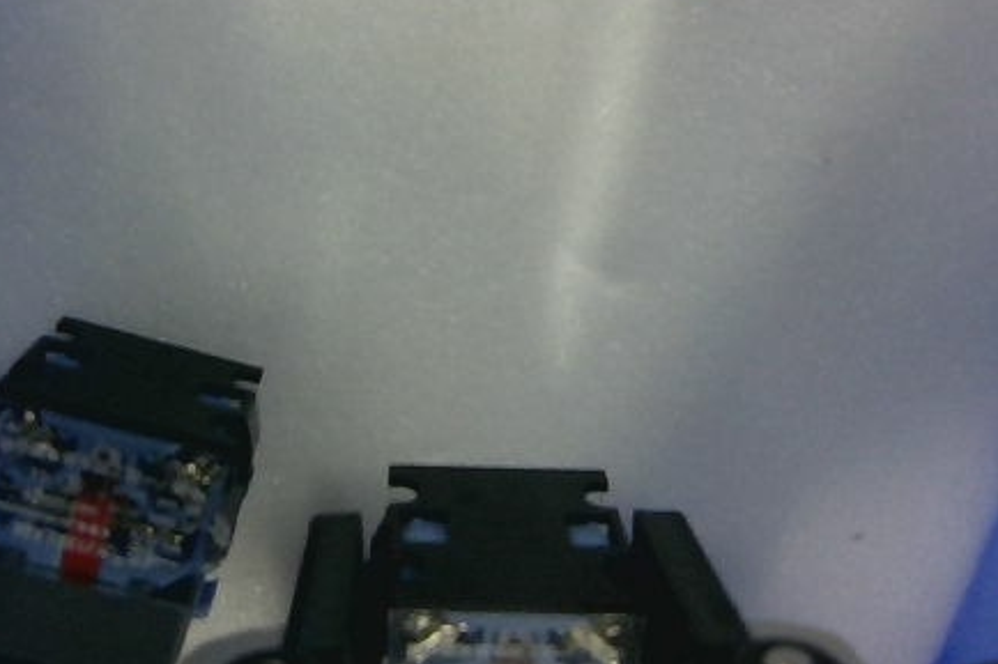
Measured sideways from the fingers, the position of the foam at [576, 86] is 12 mm to the right.
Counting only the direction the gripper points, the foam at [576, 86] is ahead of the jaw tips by 8 mm.
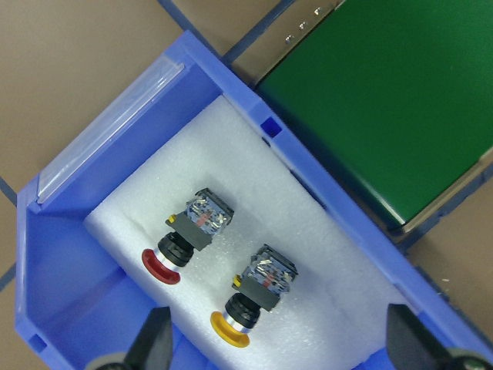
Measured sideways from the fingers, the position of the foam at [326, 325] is 54 mm to the right.
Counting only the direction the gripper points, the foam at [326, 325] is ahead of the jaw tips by 145 mm.
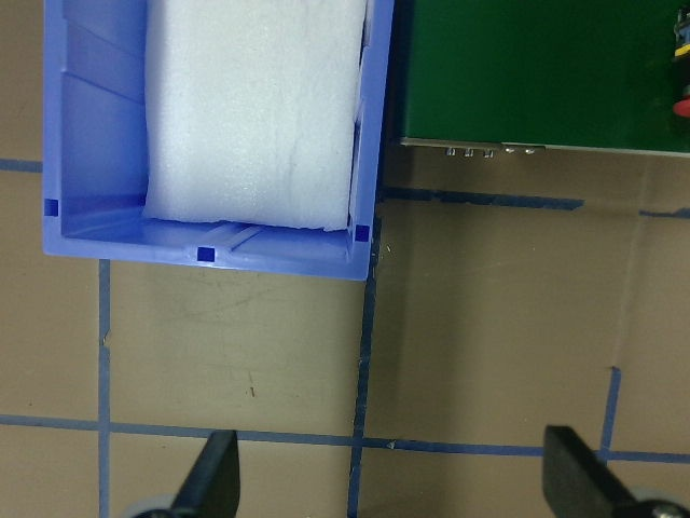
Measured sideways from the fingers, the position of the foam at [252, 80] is 90 mm to the left.
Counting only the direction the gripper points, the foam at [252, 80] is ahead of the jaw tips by 256 mm.
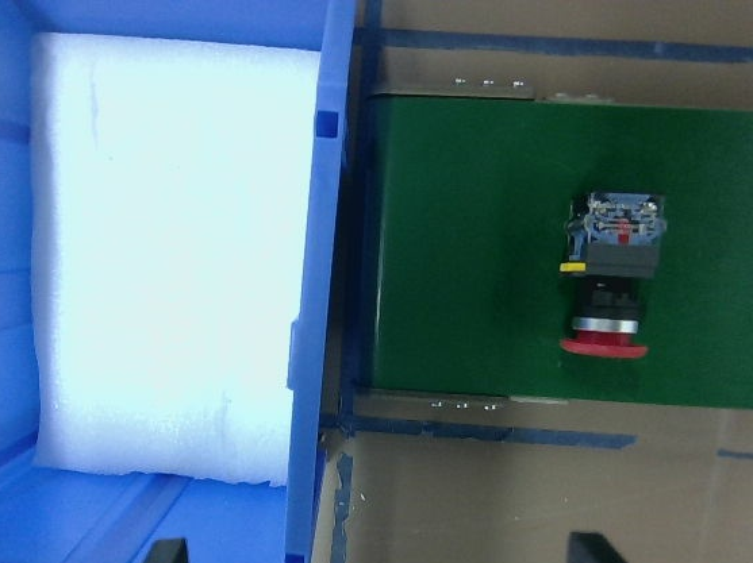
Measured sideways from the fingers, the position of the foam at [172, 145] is 101 mm to the left.
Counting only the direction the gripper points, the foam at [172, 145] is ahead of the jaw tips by 215 mm.
